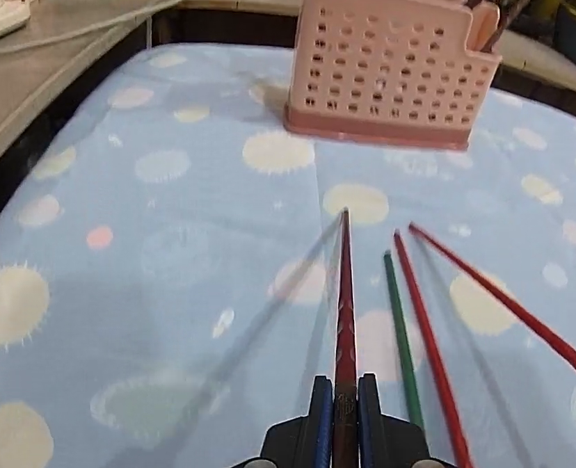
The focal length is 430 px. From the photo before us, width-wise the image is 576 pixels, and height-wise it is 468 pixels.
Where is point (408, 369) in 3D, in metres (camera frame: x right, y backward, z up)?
(0.067, -0.225, -0.076)

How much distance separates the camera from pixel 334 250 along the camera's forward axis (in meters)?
0.29

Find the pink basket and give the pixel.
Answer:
(385,69)

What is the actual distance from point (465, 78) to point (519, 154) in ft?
0.41

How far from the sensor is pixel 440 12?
299 millimetres

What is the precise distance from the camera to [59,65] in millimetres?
338

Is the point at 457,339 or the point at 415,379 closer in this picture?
the point at 415,379

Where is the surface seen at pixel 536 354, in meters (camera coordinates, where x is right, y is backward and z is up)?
(0.161, -0.238, -0.078)

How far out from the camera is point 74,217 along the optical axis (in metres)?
0.29

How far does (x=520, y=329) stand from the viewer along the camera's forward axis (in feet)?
0.83

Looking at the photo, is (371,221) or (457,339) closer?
(457,339)

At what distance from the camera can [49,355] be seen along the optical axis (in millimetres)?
214

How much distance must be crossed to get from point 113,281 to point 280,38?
1.759 ft

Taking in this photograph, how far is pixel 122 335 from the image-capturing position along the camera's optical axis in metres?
0.23

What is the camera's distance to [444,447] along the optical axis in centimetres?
19.4

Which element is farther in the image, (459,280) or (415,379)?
(459,280)

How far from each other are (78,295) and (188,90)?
0.870ft

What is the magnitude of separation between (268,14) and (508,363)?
1.982ft

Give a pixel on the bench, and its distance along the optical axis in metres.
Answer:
(135,256), 0.269 metres
